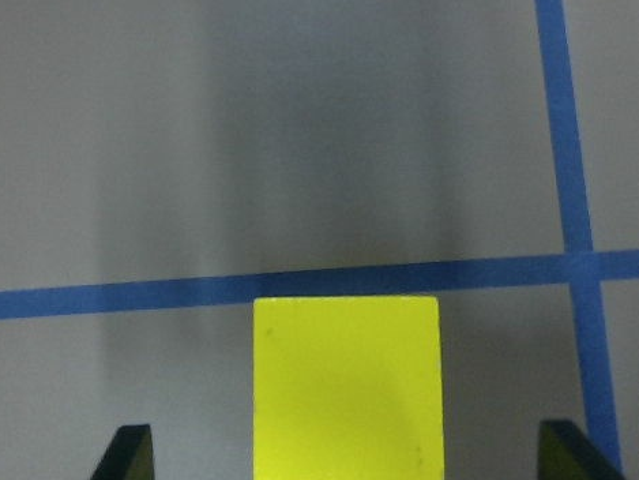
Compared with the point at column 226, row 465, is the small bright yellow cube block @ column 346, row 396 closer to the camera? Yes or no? yes
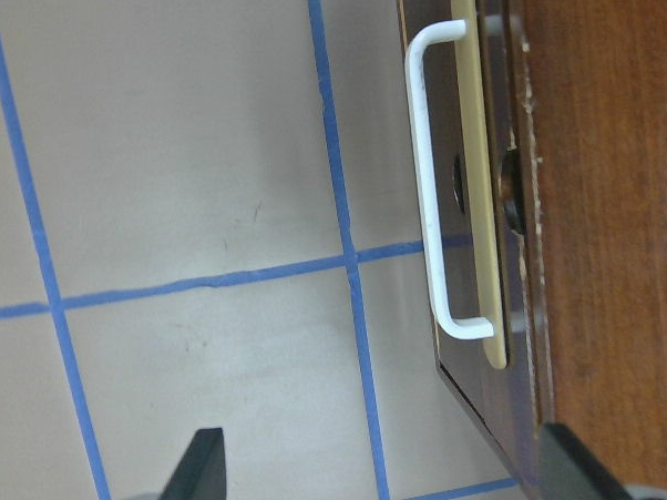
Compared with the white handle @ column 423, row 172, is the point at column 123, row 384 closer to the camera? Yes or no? no
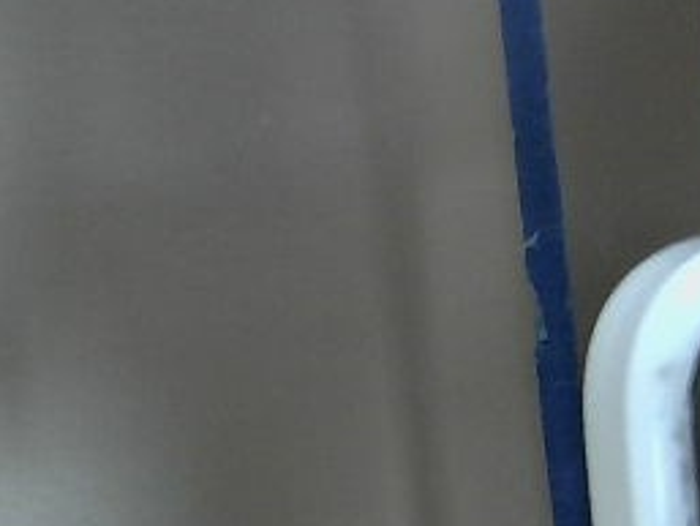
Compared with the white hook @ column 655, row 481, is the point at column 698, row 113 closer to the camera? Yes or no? no
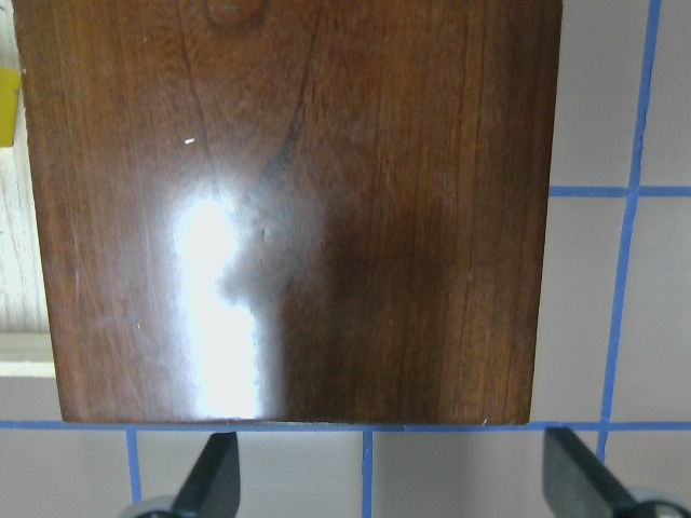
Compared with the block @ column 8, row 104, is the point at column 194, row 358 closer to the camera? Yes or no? yes
